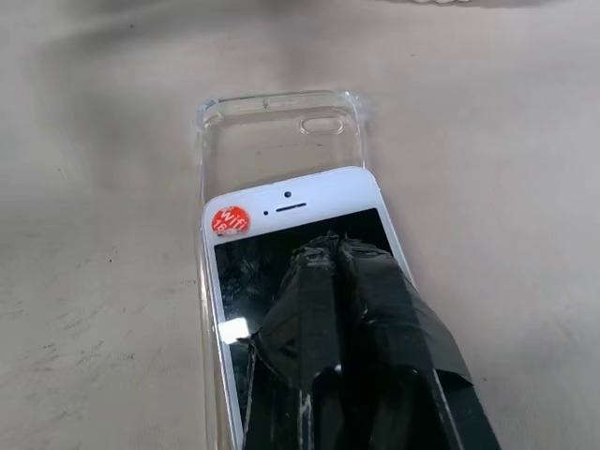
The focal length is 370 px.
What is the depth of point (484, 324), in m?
0.105
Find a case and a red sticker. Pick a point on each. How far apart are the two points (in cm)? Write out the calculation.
Case: pixel (257, 140), depth ≈ 12.8 cm
Red sticker: pixel (232, 219), depth ≈ 11.3 cm
Difference across the image ≈ 2.8 cm
Depth difference = 12.8 - 11.3 = 1.5 cm
Distance = sqrt(difference across the image^2 + depth difference^2) = sqrt(2.8^2 + 1.5^2) = 3.2 cm
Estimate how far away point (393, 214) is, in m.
0.119
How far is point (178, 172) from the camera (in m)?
0.121
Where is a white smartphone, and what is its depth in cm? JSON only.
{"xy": [255, 227], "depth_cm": 11.2}
